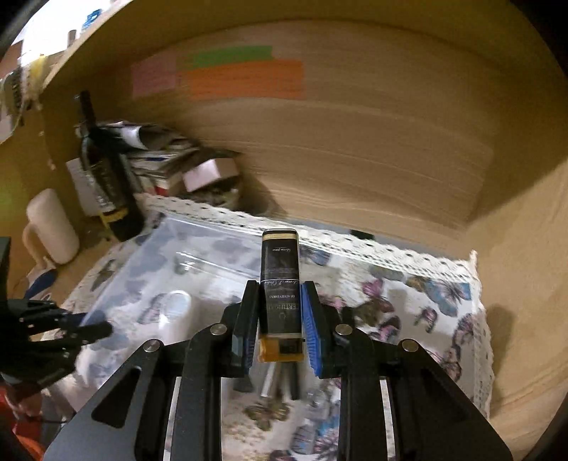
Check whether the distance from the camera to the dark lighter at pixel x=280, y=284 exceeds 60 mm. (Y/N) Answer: Y
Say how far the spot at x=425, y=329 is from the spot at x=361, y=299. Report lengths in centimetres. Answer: 9.8
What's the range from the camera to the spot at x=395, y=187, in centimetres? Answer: 31.0
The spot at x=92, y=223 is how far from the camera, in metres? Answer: 0.387
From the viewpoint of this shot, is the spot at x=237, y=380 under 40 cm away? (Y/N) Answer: Y
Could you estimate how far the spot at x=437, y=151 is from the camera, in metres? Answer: 0.245
